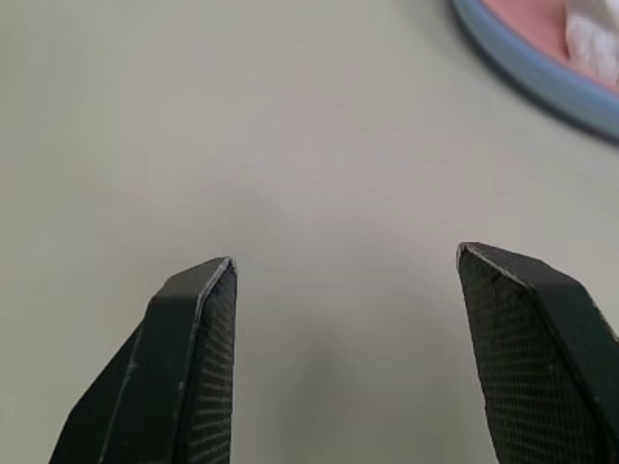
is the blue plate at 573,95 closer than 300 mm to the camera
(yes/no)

yes

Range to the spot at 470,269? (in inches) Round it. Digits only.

4

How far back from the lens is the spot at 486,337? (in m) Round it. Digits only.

0.09

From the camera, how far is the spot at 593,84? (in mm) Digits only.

203

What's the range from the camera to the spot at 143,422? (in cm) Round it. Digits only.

6

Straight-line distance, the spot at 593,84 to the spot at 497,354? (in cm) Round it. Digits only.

15

